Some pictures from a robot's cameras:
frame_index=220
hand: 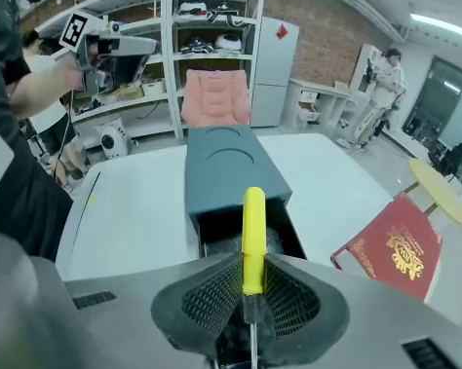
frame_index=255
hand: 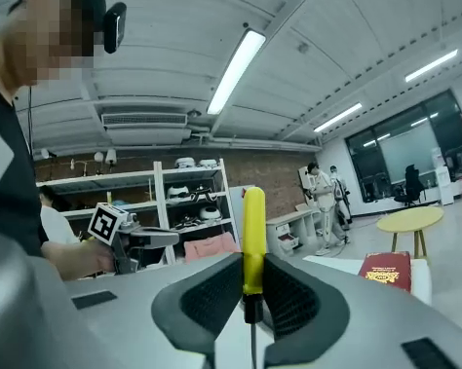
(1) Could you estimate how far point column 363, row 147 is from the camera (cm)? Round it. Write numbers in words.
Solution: three hundred forty centimetres
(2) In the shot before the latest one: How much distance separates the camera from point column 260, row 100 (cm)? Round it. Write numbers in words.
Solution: one hundred eighty-seven centimetres
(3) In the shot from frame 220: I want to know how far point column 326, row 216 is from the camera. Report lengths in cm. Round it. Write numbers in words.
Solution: twenty-six centimetres
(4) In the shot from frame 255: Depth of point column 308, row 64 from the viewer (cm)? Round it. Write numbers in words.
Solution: one hundred sixty-three centimetres
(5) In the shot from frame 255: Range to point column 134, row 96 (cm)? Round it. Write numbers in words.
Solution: one hundred eighty-four centimetres
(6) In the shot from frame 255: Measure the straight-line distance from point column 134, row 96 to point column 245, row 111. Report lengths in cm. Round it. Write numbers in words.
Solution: one hundred ninety-five centimetres
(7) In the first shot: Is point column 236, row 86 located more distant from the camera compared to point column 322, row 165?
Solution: yes
